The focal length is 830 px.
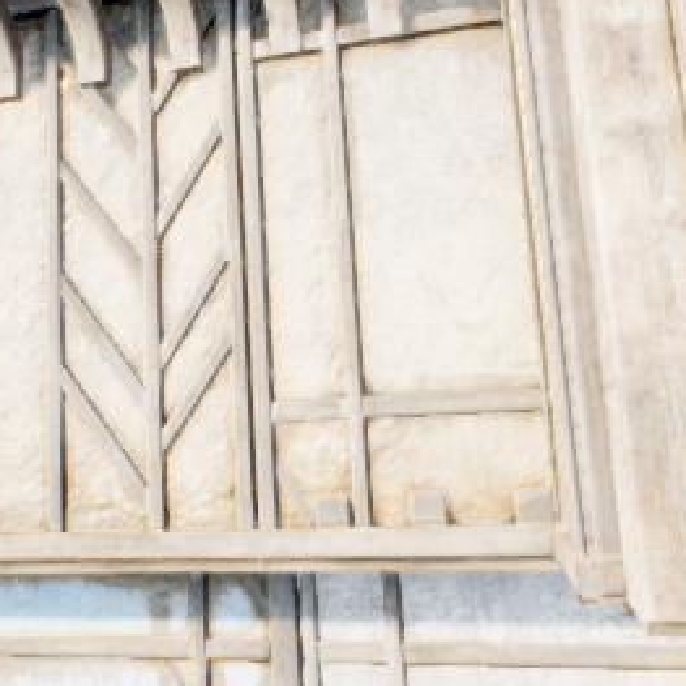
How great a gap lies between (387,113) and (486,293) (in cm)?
98

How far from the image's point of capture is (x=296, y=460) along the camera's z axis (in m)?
3.92

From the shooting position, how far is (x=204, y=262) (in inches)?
160

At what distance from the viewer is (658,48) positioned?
269 centimetres

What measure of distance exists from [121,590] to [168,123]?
2.54 m

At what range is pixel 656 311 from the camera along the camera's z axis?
103 inches

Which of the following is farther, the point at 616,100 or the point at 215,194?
the point at 215,194

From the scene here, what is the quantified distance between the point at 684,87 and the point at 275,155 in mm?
1969

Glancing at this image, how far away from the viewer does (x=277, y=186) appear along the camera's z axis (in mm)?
4036

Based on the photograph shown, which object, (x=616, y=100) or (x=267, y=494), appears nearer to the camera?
(x=616, y=100)

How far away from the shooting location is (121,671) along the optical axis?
4.55 m

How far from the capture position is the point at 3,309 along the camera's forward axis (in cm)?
419

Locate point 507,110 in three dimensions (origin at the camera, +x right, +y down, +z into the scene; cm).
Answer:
(74, -109, 391)

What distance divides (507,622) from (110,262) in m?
2.64

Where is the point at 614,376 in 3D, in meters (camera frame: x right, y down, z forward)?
(0.80, 0.09, 2.63)

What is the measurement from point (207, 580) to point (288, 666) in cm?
60

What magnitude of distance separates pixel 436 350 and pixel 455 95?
47.7 inches

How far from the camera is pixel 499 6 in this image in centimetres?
392

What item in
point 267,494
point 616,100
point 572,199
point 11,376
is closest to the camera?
point 616,100

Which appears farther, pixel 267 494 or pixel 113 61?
pixel 113 61

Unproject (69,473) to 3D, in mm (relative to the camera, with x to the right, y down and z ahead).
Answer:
(-1369, 638, 4064)

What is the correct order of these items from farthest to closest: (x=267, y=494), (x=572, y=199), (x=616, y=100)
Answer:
(x=267, y=494), (x=572, y=199), (x=616, y=100)

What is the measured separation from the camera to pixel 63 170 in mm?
4167
